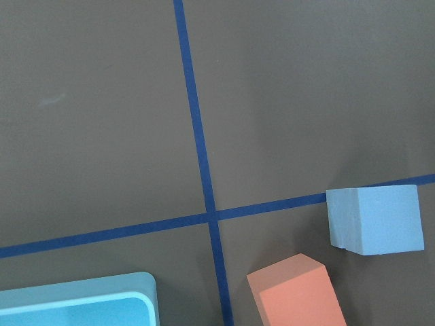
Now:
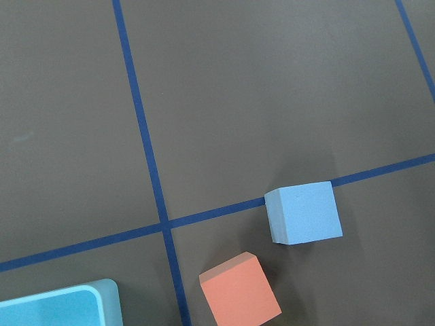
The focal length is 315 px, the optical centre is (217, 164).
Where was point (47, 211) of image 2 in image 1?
[79, 189]
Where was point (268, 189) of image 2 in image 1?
[333, 185]
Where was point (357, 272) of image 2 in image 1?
[419, 285]
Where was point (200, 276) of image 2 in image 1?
[248, 276]
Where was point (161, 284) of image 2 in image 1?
[203, 282]
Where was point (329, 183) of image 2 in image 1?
[414, 187]
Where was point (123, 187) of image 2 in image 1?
[166, 168]
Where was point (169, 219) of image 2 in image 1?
[217, 209]
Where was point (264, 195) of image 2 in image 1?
[326, 191]
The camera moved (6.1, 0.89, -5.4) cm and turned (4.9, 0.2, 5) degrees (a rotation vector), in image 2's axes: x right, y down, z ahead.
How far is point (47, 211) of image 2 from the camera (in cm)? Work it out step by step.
In image 1: (79, 189)
Lens distortion: small
Corrected for the turn = (79, 189) rotated by (-4.9, -0.2, -5) degrees = (80, 229)
Disparity in x = 80 - 47 = 33 px
Pixels from centre = 80 - 217 = -137 px
Depth = (focal length · move right - pixels from centre · move ahead) / disparity = (315 · 6.1 - (-137) · (-5.4)) / 33 = (1921.5 - 739.8) / 33 = 1181.7 / 33 = 35.8 cm
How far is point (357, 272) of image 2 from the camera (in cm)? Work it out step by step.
In image 1: (419, 285)
Lens distortion: small
Corrected for the turn = (419, 285) rotated by (-4.9, -0.2, -5) degrees = (436, 298)
Disparity in x = 436 - 357 = 79 px
Pixels from centre = 436 - 217 = 219 px
Depth = (focal length · move right - pixels from centre · move ahead) / disparity = (315 · 6.1 - 219 · (-5.4)) / 79 = (1921.5 - (-1182.6)) / 79 = 3104.1 / 79 = 39.3 cm
